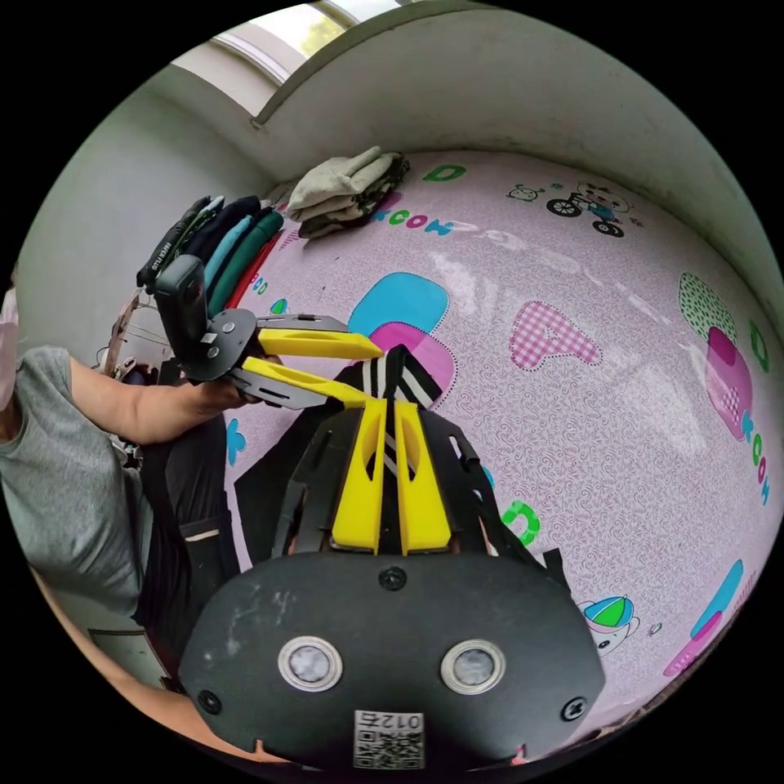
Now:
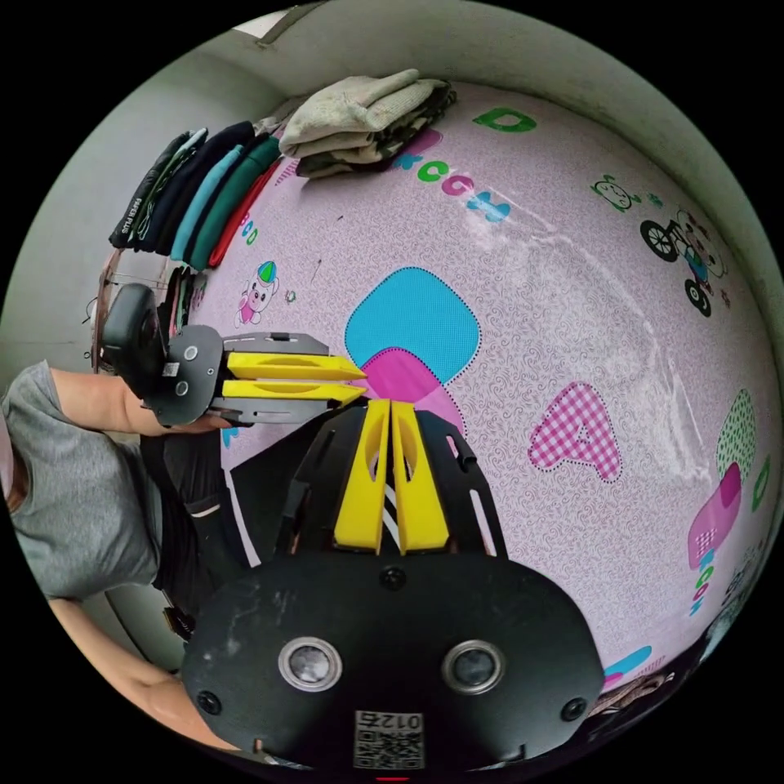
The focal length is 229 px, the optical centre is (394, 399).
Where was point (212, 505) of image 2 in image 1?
[210, 529]
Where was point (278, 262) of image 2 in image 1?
[288, 298]
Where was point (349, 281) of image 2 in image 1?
[348, 293]
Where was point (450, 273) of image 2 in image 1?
[419, 269]
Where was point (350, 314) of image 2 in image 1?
[351, 312]
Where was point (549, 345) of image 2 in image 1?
[498, 286]
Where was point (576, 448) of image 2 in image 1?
[550, 345]
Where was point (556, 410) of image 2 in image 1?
[521, 323]
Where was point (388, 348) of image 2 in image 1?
[384, 323]
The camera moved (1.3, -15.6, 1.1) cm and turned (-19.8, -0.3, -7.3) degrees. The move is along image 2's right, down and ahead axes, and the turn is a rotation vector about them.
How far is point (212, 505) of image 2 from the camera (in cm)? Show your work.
Same point in image 1: (210, 529)
Lens distortion: too large to triangulate
Depth by eye ≈ 40.0 cm
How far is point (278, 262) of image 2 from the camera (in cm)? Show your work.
Same point in image 1: (288, 298)
Lens distortion: too large to triangulate
Depth by eye ≈ 34.8 cm
